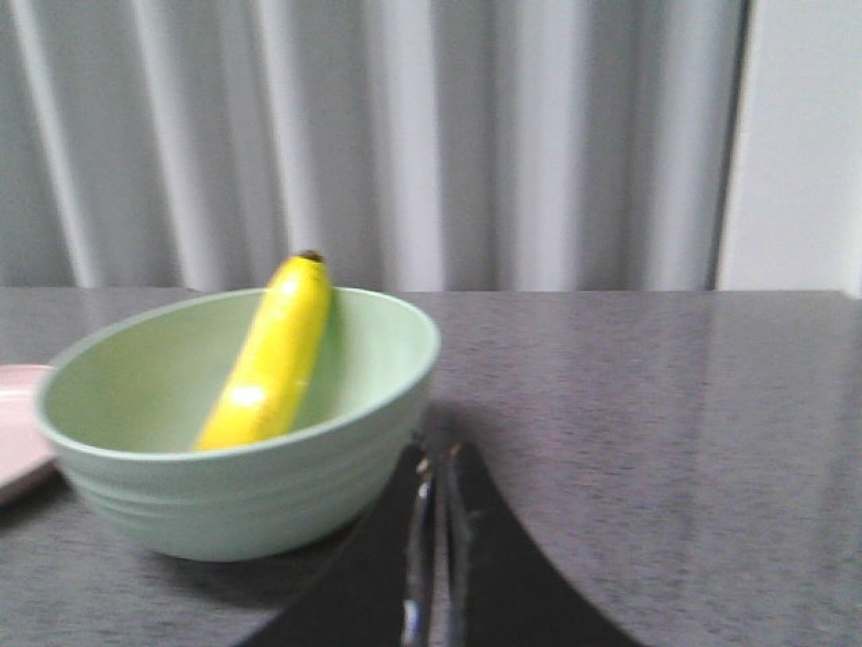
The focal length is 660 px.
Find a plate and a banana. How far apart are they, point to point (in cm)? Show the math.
Plate: at (24, 452), depth ≈ 43.4 cm
Banana: at (256, 407), depth ≈ 36.0 cm
Difference across the image ≈ 17.5 cm
Depth difference = 43.4 − 36.0 = 7.4 cm
Distance = √(difference across the image² + depth difference²) = √(17.5² + 7.4²) = 19.0 cm
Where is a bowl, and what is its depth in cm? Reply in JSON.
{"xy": [124, 401], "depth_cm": 37.2}
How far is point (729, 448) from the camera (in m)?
0.410
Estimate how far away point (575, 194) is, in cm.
65.5
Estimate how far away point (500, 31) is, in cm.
63.2
